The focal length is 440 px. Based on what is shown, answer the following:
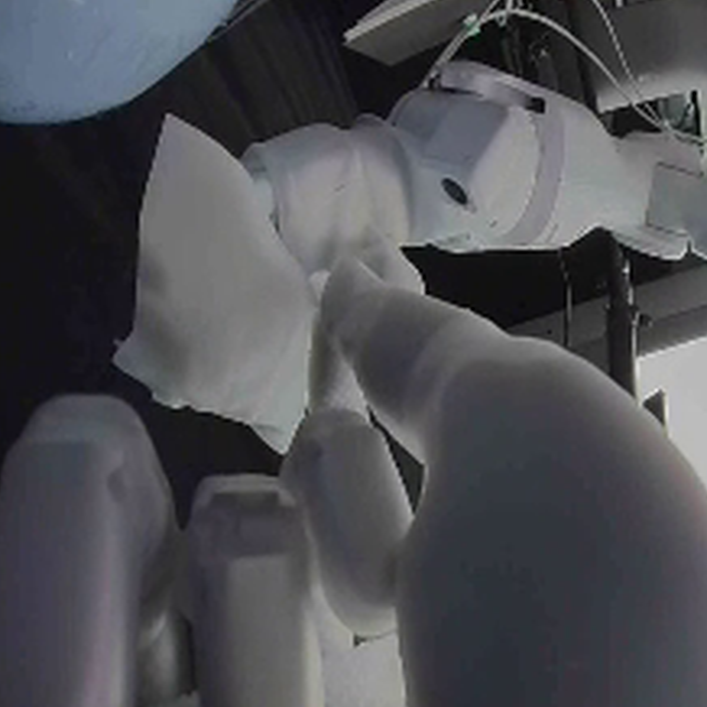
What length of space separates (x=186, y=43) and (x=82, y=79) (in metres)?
0.042

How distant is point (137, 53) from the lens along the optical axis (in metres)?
0.143

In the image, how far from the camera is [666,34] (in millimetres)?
986

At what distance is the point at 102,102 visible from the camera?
0.521 feet

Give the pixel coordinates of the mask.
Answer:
(212, 293)

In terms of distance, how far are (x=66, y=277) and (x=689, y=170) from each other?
2.775 ft

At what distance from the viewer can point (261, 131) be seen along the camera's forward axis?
1.338 meters

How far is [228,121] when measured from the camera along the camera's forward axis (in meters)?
1.169

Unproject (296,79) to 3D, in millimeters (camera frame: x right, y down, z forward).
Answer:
(-246, -887, 1670)

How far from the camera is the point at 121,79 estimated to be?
0.495 ft

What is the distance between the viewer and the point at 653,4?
0.975m

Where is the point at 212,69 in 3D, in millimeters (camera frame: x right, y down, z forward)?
(-406, -641, 1133)

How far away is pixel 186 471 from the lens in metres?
0.808
